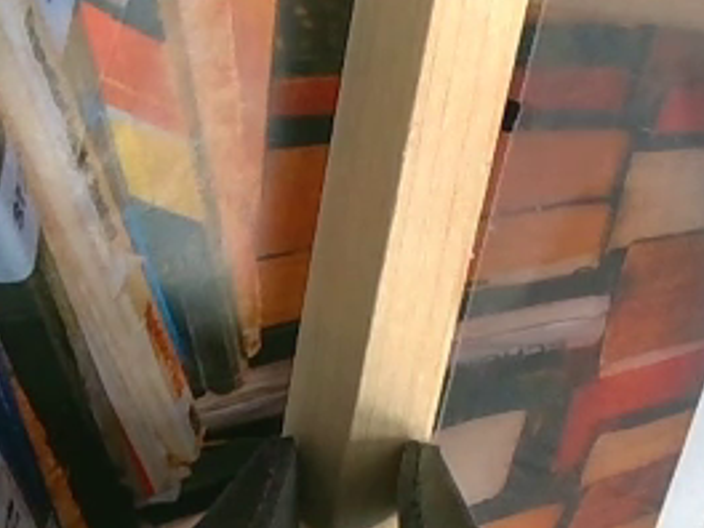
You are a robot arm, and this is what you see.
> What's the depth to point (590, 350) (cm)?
18.7 cm
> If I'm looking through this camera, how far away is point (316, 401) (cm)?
14.3 cm
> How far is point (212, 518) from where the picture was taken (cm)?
11.1 cm
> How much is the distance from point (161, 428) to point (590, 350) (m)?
0.084 m
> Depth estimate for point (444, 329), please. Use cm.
14.2 cm
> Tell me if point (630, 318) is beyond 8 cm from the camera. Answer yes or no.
Yes
